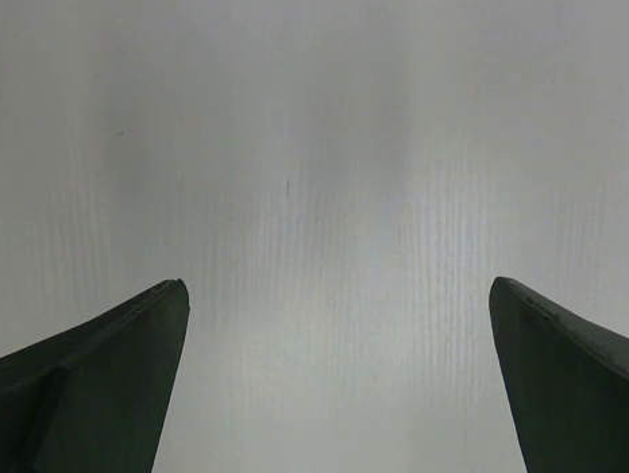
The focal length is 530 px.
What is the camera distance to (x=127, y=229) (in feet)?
0.874

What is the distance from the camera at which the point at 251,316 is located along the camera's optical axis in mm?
280

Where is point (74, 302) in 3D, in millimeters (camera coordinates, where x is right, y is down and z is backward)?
(-120, 33, -269)

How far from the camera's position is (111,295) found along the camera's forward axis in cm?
27.0

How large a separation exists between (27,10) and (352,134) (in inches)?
6.47

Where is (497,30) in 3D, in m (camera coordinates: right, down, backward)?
(0.098, -0.110, -0.274)

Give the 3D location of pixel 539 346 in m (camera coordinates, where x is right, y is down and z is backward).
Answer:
(0.048, 0.024, -0.112)

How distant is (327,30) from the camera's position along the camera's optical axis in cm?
26.3

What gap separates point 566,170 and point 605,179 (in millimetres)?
26

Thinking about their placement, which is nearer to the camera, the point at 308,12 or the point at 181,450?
the point at 308,12

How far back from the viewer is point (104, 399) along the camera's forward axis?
101 millimetres

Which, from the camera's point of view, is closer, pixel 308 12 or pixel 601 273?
pixel 308 12

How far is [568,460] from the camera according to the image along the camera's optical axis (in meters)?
0.097

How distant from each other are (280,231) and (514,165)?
0.134 metres

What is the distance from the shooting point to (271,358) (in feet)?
0.937

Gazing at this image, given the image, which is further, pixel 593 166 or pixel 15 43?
pixel 593 166

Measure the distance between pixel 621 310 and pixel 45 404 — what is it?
1.051ft

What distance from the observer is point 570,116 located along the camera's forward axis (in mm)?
286

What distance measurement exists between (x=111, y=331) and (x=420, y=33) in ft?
0.742

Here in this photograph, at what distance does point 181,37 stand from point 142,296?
169 mm

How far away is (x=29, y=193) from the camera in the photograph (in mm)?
258
